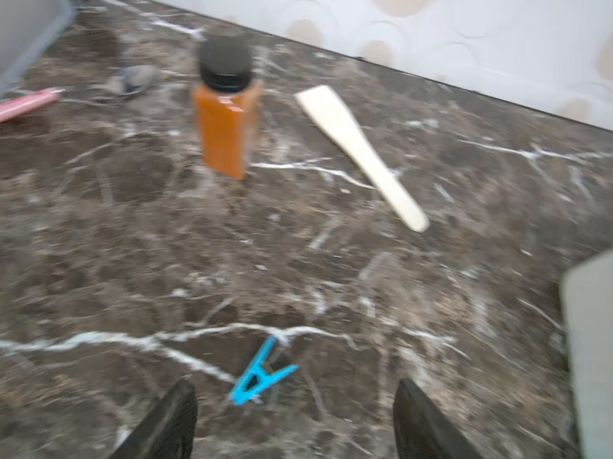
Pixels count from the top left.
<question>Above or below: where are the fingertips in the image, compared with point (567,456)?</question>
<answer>above</answer>
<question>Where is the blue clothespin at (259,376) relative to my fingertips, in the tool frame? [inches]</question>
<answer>left 1.0 in, down 3.6 in and forward 3.1 in</answer>
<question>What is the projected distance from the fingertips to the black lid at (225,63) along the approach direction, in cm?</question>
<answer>16.5 cm</answer>
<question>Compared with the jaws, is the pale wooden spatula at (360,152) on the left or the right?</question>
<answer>right</answer>
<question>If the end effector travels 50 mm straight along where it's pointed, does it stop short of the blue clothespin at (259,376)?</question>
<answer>yes</answer>
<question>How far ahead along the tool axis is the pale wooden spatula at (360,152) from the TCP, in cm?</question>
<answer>26.8 cm</answer>
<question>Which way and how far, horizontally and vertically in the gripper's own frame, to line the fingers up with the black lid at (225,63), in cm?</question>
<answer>left 4.7 cm and up 10.0 cm</answer>
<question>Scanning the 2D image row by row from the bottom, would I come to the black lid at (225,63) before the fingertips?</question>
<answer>no</answer>
